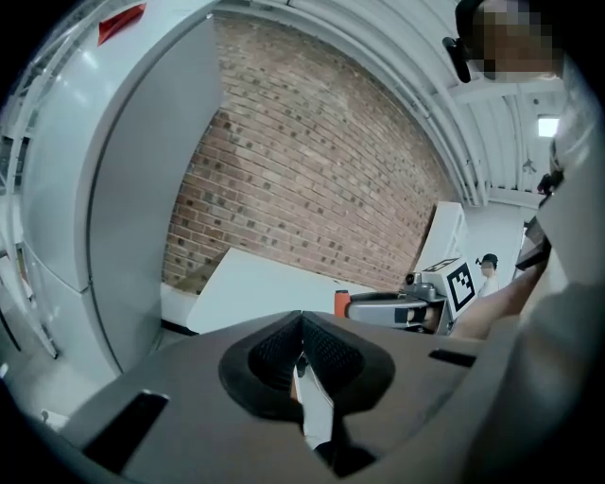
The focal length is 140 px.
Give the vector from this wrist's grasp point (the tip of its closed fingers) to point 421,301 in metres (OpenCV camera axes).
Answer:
(0.148, 0.025, 0.036)

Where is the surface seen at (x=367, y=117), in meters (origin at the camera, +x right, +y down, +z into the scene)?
(0.517, -0.965, 0.852)

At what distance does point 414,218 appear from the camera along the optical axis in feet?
4.123

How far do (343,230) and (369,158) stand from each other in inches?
23.29

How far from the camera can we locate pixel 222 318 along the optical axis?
30.5cm

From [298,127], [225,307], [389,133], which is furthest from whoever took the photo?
[389,133]

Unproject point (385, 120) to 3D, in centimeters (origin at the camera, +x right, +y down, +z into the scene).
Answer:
(72.1, -103.4, 90.1)

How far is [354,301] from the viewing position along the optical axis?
0.583 feet

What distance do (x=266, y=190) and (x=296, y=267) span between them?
524 mm

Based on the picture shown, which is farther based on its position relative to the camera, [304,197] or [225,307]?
[304,197]

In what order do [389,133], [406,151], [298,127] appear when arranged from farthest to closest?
[406,151] > [389,133] > [298,127]

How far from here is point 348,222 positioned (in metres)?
1.001

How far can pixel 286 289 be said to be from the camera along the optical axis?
0.607 m

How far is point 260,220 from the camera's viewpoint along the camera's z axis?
2.657 feet

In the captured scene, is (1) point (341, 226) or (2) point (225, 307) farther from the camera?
(1) point (341, 226)

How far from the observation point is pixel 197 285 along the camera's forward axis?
0.771 metres

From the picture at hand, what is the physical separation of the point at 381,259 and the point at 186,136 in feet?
5.189

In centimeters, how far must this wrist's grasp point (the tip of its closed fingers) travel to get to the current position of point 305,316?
1.7

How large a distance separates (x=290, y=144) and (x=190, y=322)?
36.78 inches

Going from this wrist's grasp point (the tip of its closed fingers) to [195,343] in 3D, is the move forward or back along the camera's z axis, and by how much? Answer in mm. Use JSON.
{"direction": "back", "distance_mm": 61}

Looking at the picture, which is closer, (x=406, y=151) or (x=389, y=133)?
(x=389, y=133)

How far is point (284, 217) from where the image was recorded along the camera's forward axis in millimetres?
850

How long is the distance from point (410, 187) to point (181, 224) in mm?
1859

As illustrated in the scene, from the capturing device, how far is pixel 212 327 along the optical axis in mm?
262

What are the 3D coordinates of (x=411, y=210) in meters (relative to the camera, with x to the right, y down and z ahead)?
(1.113, -0.309, 1.214)

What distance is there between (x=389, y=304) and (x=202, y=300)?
41.6cm

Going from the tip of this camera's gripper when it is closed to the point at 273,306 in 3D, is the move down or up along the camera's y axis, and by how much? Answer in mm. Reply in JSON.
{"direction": "down", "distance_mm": 169}
